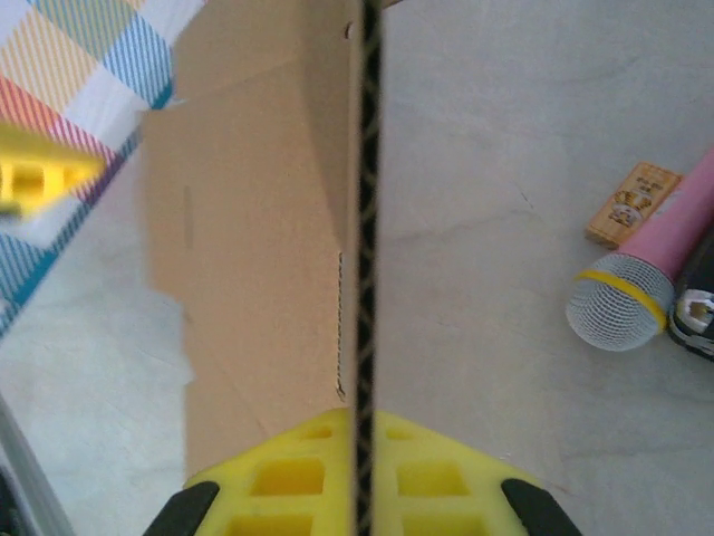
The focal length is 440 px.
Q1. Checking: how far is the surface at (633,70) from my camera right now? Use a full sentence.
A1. The range from the camera to the surface at (633,70) is 13.1 in.

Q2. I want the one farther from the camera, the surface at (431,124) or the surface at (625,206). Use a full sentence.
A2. Between the surface at (431,124) and the surface at (625,206), the one lying at greater depth is the surface at (431,124).

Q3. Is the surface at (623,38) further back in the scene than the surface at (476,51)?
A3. no

